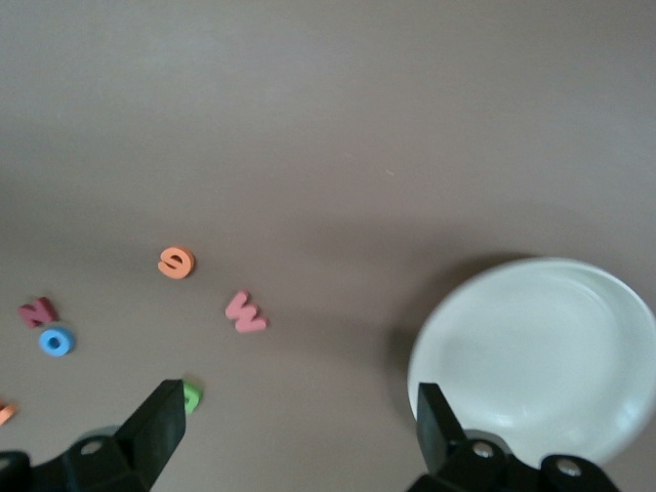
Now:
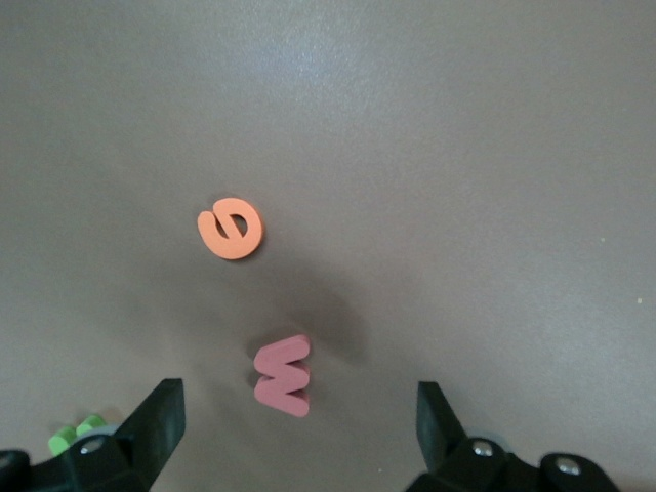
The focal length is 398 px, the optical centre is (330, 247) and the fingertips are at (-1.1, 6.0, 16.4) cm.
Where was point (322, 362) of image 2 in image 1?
[259, 297]
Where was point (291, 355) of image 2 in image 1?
[240, 302]
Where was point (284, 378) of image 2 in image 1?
[245, 315]
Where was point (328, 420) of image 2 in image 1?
[285, 323]
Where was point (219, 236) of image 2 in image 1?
[171, 269]
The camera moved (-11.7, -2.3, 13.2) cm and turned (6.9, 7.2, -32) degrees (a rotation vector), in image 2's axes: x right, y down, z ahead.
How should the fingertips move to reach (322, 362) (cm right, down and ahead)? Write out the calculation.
In image 1: (259, 297)
Lens distortion: small
Corrected for the turn = (259, 297) rotated by (-6.9, -7.2, 32) degrees = (177, 285)
Shift in x = 177 - 322 = -145 px
Pixels from centre = 177 - 330 = -153 px
Depth = (focal length * move right - pixels from centre * move ahead) / shift = (398 * (-11.7) - (-153) * 13.2) / (-145) = (-4656.6 - (-2019.6)) / (-145) = -2637 / (-145) = 18.2 cm
Right of the camera = (x - centre x) * depth / focal length = (322 - 330) * 18.2 / 398 = -0.4 cm
Down from the camera = (y - centre y) * depth / focal length = (362 - 247) * 18.2 / 398 = 5.3 cm
Offset = (right, down, depth) - fingertips = (-0.4, 5.3, 18.2) - (-1.1, 6.0, 16.4) = (0.7, -0.7, 1.8) cm
Between the fingers? no
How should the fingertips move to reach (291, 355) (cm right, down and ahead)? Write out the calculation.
In image 1: (240, 302)
Lens distortion: small
Corrected for the turn = (240, 302) rotated by (-6.9, -7.2, 32) degrees = (156, 279)
Shift in x = 156 - 291 = -135 px
Pixels from centre = 156 - 330 = -174 px
Depth = (focal length * move right - pixels from centre * move ahead) / shift = (398 * (-11.7) - (-174) * 13.2) / (-135) = (-4656.6 - (-2296.8)) / (-135) = -2359.8 / (-135) = 17.5 cm
Right of the camera = (x - centre x) * depth / focal length = (291 - 330) * 17.5 / 398 = -1.7 cm
Down from the camera = (y - centre y) * depth / focal length = (355 - 247) * 17.5 / 398 = 4.7 cm
Offset = (right, down, depth) - fingertips = (-1.7, 4.7, 17.5) - (-1.1, 6.0, 16.4) = (-0.6, -1.3, 1.1) cm
Between the fingers? maybe
